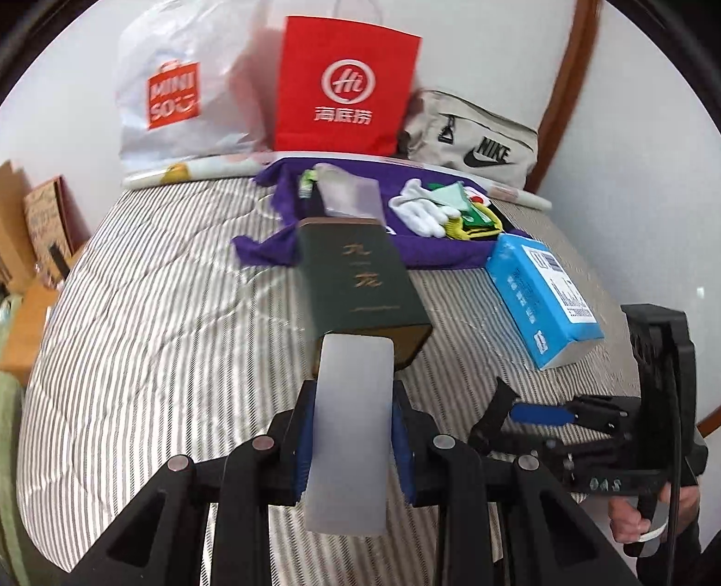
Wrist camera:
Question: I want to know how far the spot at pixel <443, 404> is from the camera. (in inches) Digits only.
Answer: 8.3

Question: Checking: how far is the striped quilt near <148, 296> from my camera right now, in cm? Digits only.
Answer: 21.9

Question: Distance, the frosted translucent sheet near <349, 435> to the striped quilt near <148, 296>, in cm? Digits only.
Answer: 24.0

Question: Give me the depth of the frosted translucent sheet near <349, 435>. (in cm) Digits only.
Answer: 9.9

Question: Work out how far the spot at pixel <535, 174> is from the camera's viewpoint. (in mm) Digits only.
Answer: 699

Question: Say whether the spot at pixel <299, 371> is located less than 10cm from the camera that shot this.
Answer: no

